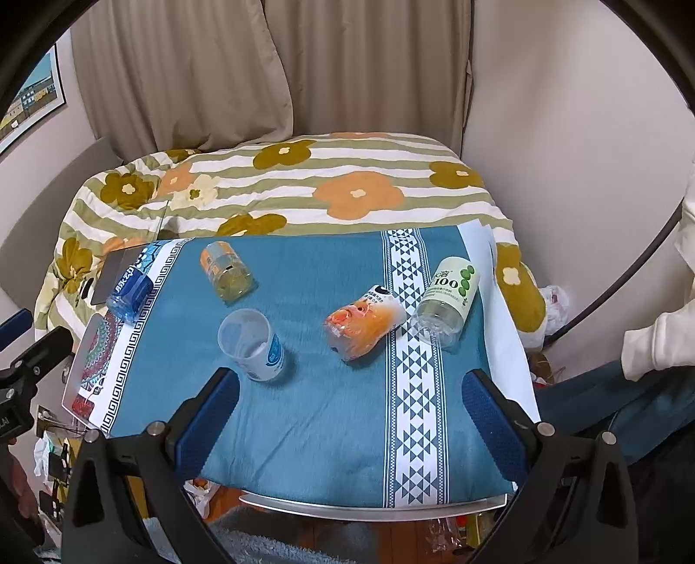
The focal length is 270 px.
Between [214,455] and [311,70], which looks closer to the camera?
[214,455]

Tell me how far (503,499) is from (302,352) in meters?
0.31

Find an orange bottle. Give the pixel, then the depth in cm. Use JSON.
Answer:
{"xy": [363, 323], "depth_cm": 28.1}

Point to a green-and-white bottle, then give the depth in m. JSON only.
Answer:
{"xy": [448, 297], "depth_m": 0.288}

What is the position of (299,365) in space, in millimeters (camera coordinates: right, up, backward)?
(-60, -85, -312)

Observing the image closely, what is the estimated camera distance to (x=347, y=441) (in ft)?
0.84

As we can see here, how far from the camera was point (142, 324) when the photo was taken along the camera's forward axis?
0.35 metres

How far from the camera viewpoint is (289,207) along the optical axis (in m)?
0.80

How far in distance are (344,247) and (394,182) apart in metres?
0.55

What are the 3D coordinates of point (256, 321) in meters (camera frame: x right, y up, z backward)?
(-0.102, -0.028, -0.282)

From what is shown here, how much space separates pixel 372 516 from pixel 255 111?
1.53 m

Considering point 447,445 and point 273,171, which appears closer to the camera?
point 447,445

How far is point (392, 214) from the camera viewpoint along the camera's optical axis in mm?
749

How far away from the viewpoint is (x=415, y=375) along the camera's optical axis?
298 mm

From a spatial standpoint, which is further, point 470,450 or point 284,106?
point 284,106

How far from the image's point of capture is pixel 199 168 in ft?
3.31

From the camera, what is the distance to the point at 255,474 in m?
0.23

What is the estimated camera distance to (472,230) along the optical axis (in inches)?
16.75

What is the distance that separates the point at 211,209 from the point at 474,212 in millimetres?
887
